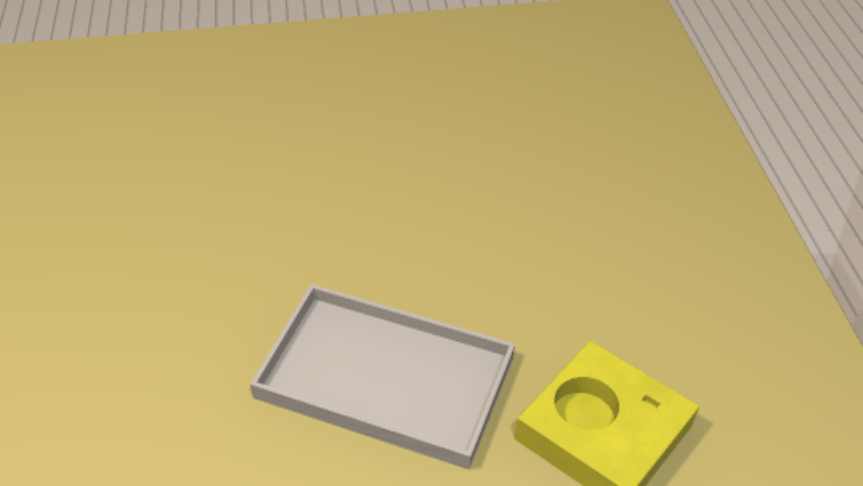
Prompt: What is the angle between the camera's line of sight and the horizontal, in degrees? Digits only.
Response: 46

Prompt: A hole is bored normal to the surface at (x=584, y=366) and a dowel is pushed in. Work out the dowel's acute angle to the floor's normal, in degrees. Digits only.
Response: 0

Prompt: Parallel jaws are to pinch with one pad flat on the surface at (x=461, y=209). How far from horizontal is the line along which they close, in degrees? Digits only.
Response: 90

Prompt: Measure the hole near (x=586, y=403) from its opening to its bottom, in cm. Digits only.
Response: 1.4

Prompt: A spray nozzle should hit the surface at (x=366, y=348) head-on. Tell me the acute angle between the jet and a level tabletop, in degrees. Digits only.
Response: 90

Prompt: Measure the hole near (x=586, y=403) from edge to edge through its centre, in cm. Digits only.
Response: 3.3

